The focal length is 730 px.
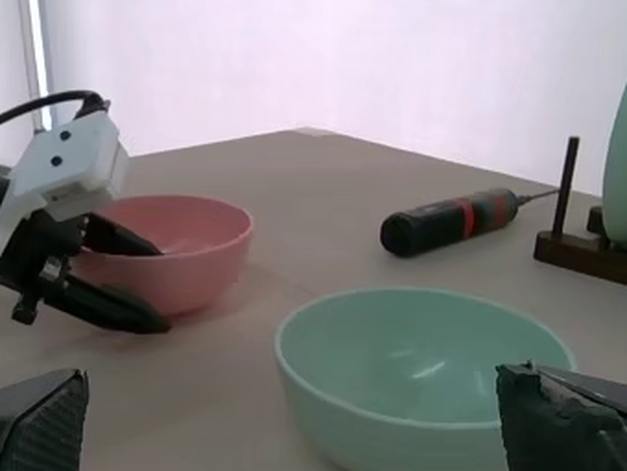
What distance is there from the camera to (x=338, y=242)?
0.614m

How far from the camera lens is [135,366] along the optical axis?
1.314ft

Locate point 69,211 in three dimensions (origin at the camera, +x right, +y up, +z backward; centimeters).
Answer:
(-12.6, 1.3, -36.6)

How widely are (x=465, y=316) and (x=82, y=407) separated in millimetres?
321

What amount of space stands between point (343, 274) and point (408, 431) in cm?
27.5

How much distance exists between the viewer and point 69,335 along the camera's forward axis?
1.420 feet

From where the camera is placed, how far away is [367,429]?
0.284 metres

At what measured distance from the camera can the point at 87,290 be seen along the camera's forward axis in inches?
15.83

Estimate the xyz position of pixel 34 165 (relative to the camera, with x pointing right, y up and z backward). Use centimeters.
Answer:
(-14.4, 3.6, -36.7)

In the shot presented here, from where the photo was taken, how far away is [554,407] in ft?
0.285

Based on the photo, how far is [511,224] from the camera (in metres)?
0.670

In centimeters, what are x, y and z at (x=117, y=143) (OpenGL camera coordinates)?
(-10.1, 4.7, -37.0)

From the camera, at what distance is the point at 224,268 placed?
1.484 ft

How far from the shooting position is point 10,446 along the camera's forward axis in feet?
0.226

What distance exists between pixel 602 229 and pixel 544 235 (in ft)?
0.131
